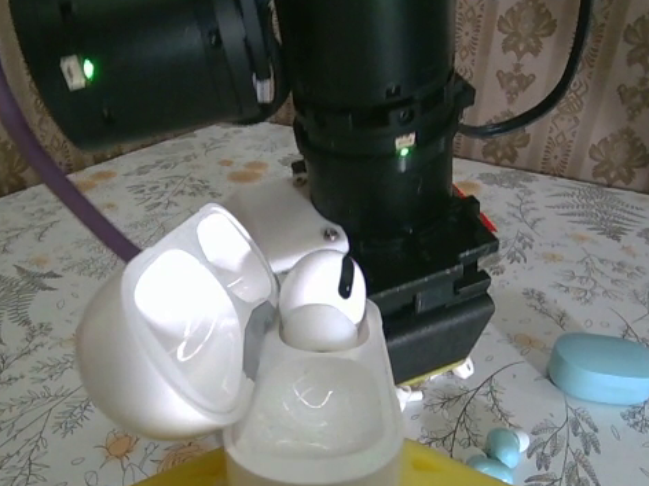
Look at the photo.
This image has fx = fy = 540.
In this photo, of the pale blue case near column 607, row 368 and the glossy white charging case near column 311, row 427, the one closer to the camera is the glossy white charging case.
Along the camera's viewing axis, point column 296, row 181 is 24.0 centimeters out.
From the viewpoint of this photo, point column 50, row 485 is 24.2 centimeters away.
Seen from the camera, point column 158, row 272 lies at a depth of 6.3 centimeters.
From where the picture was taken, point column 440, row 140 is about 18.8 centimeters away.
The scene depth at point column 561, row 218 is 54.9 centimeters.
The 3D distance between the pale blue case near column 607, row 368 and the glossy white charging case near column 311, row 427 comes to 29.4 centimeters.
The distance from the camera to point column 124, row 88 is 15.1 centimeters.
